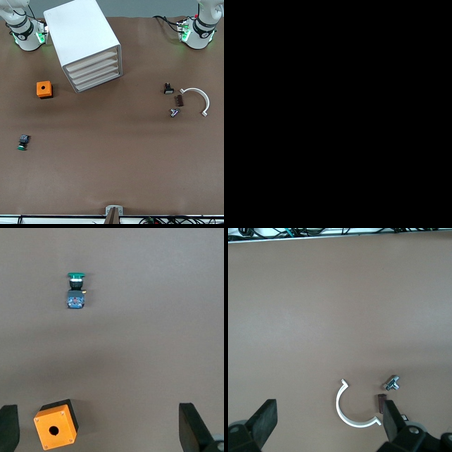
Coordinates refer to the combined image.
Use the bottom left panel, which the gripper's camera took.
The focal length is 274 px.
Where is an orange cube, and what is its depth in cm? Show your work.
Pixel: (56, 424)
Edge pixels: (36, 430), (75, 420)
Size in pixels = √((75 - 36)² + (430 - 420)²) = 40 px
True size ≈ 8.8 cm
Depth = focal length × true size / size in pixels = 274 × 8.8 / 40 = 60.3 cm
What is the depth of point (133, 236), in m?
0.61
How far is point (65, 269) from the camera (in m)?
0.63
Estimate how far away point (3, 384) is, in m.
0.66
